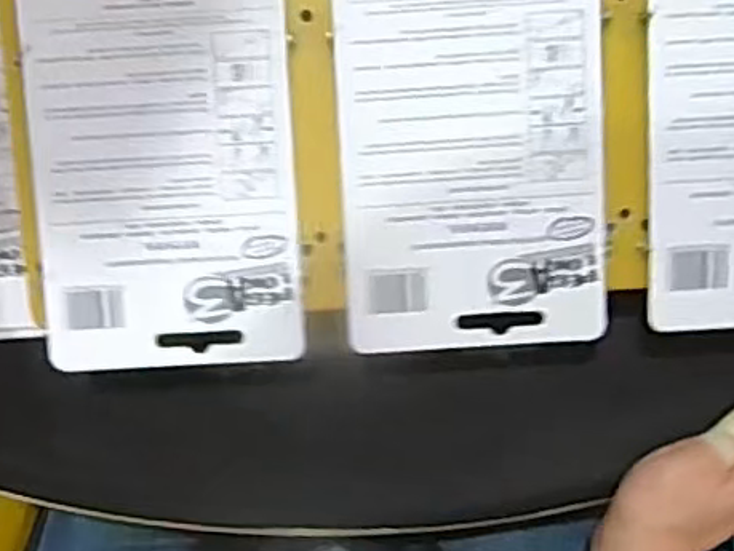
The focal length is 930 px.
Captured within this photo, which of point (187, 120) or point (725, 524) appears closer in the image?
point (187, 120)

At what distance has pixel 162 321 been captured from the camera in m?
0.40

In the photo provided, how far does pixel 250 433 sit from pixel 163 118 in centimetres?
15.9

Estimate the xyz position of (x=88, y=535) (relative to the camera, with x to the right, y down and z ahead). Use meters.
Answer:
(-0.157, 0.147, 0.512)

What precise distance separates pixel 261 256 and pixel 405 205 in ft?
0.21

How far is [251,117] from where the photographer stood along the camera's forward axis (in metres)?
0.40

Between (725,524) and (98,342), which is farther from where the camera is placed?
(725,524)

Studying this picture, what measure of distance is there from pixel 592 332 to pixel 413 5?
0.525ft

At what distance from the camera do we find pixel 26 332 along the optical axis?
0.43 meters

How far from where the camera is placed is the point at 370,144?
0.40m

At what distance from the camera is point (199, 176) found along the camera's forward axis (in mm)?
397

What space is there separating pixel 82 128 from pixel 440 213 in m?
0.16

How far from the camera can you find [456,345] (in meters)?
0.41

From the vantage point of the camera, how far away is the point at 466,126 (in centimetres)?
40.2

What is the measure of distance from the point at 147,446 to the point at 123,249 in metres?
0.11

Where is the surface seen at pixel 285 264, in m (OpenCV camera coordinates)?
(-0.035, -0.005, 0.402)

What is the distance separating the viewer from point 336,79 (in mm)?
395

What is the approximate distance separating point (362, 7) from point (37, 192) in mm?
158

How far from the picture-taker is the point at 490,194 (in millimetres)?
403

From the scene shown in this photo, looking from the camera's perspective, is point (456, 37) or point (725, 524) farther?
point (725, 524)

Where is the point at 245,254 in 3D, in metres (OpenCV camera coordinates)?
(-0.053, -0.009, 0.401)
